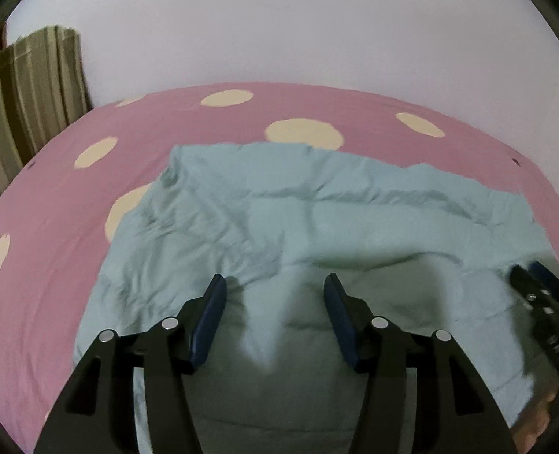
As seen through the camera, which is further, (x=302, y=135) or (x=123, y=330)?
(x=302, y=135)

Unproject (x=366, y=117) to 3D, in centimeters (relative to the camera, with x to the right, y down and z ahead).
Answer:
(16.5, -20.5, 36.9)

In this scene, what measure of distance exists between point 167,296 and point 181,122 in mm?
342

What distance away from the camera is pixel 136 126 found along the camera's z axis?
36.3cm

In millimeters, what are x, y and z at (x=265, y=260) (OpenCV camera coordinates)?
(-9, 21, 140)

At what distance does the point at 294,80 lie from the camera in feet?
1.643

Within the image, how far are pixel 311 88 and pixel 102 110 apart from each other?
673 millimetres

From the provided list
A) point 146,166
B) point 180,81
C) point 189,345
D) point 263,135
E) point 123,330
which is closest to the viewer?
point 189,345

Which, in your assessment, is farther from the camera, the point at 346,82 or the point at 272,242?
the point at 346,82

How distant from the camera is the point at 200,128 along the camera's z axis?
1.087ft

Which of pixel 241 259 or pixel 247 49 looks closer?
pixel 241 259

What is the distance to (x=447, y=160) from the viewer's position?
0.964ft

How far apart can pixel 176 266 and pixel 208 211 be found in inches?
2.00

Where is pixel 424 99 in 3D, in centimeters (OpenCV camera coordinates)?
(40.0, -34.5, 45.4)

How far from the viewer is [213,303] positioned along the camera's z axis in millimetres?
93

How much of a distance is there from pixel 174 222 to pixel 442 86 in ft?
2.273

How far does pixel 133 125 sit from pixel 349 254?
18.82 inches

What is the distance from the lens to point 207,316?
3.34 inches

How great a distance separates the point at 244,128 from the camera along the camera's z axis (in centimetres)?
32.5

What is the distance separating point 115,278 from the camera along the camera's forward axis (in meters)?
0.127

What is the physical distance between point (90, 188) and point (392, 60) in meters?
0.686

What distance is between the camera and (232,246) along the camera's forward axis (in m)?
0.147

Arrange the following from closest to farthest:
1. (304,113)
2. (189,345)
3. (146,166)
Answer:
(189,345) → (146,166) → (304,113)
